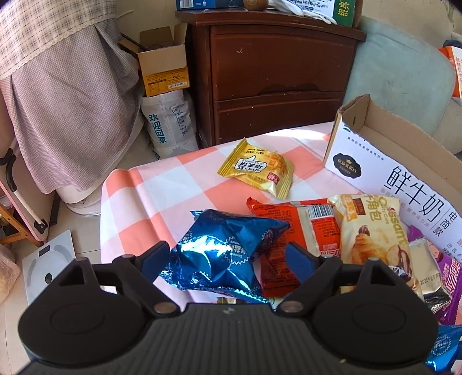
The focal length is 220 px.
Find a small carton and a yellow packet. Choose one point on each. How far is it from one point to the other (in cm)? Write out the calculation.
Small carton: at (161, 54), depth ~ 45.0 cm
Yellow packet: at (267, 171), depth ~ 24.5 cm
Gap across the image ~ 39.8 cm
Depth gap = 45.0 - 24.5 = 20.5 cm
Total distance = sqrt(gap across the image**2 + depth gap**2) = sqrt(39.8**2 + 20.5**2) = 44.8 cm
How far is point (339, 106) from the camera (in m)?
0.61
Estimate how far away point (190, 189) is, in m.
0.25
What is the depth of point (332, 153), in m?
0.25
